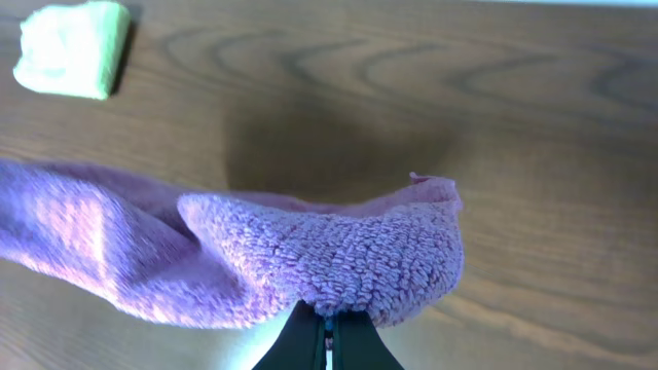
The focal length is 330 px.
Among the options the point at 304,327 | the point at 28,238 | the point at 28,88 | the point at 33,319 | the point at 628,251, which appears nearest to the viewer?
the point at 304,327

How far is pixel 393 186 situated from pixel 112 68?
1.338 ft

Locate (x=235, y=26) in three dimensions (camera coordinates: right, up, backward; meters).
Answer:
(-0.120, 0.210, -0.444)

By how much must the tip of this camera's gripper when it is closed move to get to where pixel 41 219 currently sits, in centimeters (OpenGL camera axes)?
(-12.8, 1.8, -5.4)

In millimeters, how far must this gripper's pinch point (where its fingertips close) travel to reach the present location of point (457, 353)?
269

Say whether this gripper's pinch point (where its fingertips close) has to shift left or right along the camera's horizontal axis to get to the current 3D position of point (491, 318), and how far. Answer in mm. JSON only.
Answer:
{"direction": "right", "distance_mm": 152}

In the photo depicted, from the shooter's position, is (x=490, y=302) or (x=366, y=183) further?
(x=366, y=183)

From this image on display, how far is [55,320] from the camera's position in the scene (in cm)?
40.2

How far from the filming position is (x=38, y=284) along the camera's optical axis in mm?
419

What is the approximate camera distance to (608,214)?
30.1 cm

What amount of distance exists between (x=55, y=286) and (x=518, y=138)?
0.566m

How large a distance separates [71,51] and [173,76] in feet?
0.484

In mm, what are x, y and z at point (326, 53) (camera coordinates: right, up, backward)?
(1, 156, -403)

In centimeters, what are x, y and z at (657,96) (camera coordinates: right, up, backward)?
(31.5, 8.3, -31.5)

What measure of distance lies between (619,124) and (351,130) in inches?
10.21

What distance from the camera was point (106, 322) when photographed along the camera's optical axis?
0.386 meters

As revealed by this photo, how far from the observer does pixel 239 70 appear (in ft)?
1.396

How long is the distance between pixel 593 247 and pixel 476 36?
0.797 feet

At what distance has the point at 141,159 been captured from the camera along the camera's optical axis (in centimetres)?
42.7

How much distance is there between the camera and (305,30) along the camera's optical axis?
41.8cm

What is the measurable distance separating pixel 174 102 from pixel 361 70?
0.247 metres

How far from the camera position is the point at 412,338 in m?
0.313

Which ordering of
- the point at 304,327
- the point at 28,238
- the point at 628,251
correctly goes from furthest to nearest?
the point at 628,251, the point at 28,238, the point at 304,327

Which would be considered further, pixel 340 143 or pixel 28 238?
pixel 340 143

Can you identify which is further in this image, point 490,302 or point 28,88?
point 28,88

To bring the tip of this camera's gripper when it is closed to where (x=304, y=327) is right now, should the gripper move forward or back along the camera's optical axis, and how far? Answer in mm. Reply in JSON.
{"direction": "back", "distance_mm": 30}

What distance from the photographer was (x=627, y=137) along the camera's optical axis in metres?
0.312
